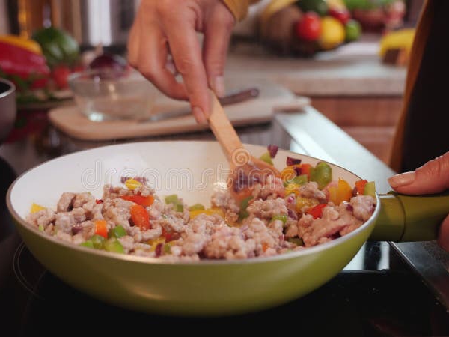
### How far off is the green frying pan located at (198, 276) from the glass bowl located at (112, 94)? I need it in inches. Just the number.
18.0

### Report the longest visible dimension of the glass bowl. I need it in inches. Just the number.
3.8

